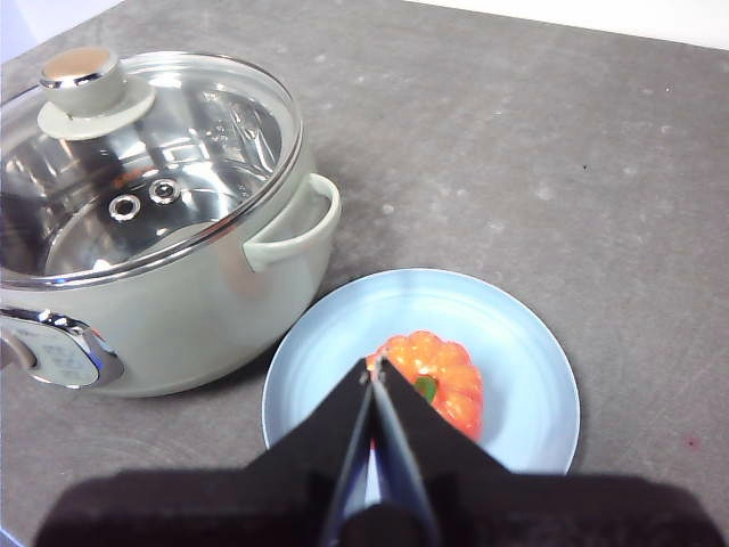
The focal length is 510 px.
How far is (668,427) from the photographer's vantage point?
1.078ft

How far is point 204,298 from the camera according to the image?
0.965ft

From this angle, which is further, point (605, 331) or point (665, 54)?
point (665, 54)

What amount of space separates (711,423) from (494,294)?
0.157 metres

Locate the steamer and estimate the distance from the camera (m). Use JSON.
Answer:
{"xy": [172, 296], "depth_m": 0.282}

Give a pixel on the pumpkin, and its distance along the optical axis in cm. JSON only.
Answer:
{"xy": [447, 377], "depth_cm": 29.9}

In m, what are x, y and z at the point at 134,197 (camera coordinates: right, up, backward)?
(-0.200, 0.062, -0.432)

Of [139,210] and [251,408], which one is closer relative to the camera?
[251,408]

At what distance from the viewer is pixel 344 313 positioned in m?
0.390

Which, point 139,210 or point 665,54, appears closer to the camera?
point 139,210

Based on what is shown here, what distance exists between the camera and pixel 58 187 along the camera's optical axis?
389 millimetres

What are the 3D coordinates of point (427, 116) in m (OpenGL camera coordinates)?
(0.060, 0.173, -0.573)

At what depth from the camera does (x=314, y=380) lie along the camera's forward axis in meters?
0.365

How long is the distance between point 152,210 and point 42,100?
112mm

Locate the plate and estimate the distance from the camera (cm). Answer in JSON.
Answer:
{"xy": [524, 365], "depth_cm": 35.7}

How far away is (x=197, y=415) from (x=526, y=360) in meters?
0.233

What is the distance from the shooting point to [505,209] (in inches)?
18.46

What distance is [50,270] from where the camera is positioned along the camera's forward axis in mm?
376

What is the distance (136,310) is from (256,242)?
7.4 centimetres

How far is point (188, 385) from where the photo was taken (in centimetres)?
34.2
